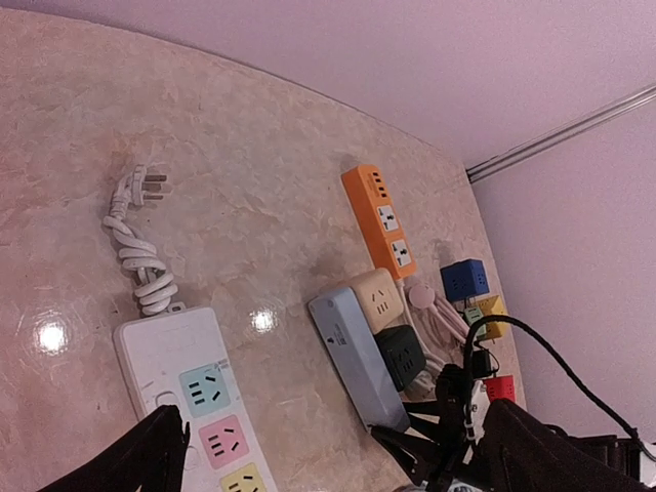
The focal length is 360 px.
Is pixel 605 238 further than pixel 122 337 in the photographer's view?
Yes

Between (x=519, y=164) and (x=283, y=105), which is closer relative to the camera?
(x=283, y=105)

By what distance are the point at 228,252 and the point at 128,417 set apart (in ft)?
0.560

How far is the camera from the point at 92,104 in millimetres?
264

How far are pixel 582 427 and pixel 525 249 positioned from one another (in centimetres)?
49.1

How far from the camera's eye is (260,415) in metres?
0.292

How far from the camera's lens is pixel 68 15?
0.849ft

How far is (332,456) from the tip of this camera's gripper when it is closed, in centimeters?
28.3

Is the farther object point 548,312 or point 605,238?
point 548,312

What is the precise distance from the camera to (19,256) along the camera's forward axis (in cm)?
19.4

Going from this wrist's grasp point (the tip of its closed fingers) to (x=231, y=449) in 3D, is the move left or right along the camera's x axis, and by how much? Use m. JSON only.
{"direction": "left", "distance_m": 0.074}

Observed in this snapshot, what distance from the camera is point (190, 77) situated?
0.352 m

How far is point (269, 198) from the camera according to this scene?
0.382 meters

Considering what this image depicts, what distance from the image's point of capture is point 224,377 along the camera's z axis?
0.825 feet

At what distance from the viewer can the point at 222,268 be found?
31.7 cm

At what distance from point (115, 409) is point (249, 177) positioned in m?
0.258

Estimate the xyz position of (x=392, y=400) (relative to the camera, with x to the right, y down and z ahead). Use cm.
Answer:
(6.4, 15.5, 34.1)

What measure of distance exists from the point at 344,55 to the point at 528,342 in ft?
2.724

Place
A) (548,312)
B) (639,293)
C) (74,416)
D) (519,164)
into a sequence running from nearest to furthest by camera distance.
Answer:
(74,416) < (639,293) < (548,312) < (519,164)

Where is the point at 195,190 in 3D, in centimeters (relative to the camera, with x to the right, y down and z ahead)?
(-12.4, -5.3, 32.0)

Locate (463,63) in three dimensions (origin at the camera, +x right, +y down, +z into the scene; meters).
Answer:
(0.215, -0.293, 0.500)

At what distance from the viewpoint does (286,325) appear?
1.136ft

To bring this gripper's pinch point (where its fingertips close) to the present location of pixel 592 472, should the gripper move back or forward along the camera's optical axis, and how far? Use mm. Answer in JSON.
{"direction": "back", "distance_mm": 44}

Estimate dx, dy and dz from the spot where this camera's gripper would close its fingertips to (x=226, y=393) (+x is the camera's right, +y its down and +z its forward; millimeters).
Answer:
(-78, 58, 153)

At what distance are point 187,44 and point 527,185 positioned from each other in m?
0.838

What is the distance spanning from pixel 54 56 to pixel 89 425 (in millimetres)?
324

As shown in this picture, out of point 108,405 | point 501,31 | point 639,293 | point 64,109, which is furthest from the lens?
point 639,293
